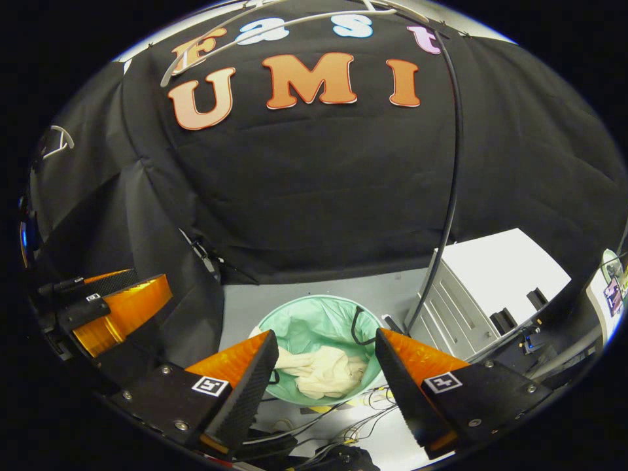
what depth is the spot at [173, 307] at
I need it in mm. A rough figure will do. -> Maybe 713 millimeters.
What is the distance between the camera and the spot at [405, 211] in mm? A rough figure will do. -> Looks like 885 millimeters.
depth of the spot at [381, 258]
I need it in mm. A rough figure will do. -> Depth: 1051 millimeters.
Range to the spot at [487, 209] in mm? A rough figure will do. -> 905 millimeters or so.
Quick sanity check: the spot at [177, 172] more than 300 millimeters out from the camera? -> yep
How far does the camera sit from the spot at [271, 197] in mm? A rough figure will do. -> Estimated at 854 millimeters.
